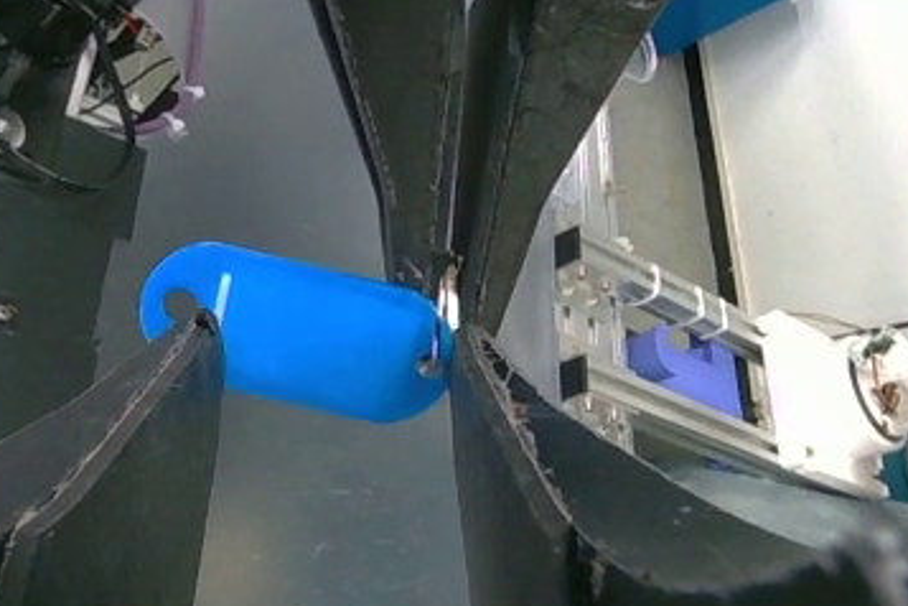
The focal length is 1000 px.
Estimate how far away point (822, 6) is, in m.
2.661
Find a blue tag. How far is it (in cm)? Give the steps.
Location: (314, 337)
Edges: (280, 400), (311, 267)
Size in the image = sqrt((311 - 280)**2 + (400 - 267)**2) = 137 px
Real size ~ 2.1 cm
Distance from the camera = focal length * real size / size in the image = 1000 * 2.1 / 137 = 15.3 cm
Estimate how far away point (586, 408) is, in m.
0.776
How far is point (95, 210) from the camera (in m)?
0.579
